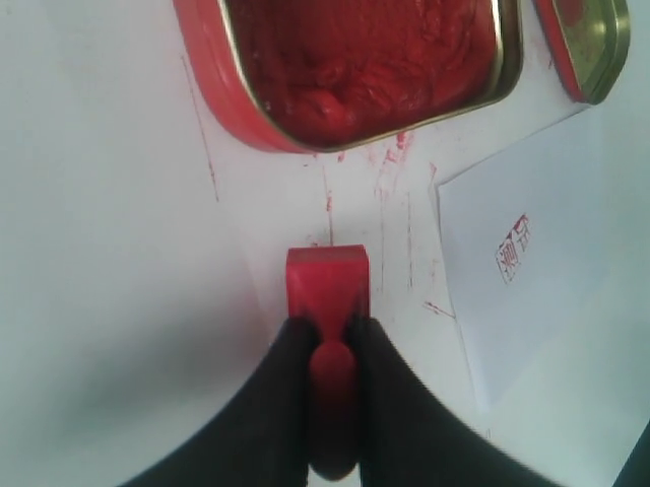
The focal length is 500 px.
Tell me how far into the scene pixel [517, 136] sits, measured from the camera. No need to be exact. 24 cm
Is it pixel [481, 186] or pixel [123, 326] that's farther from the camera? pixel [481, 186]
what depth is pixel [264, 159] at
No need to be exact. 14 cm
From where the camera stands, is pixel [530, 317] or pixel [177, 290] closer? pixel [177, 290]
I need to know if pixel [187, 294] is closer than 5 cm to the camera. no
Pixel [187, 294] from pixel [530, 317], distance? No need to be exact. 18 cm
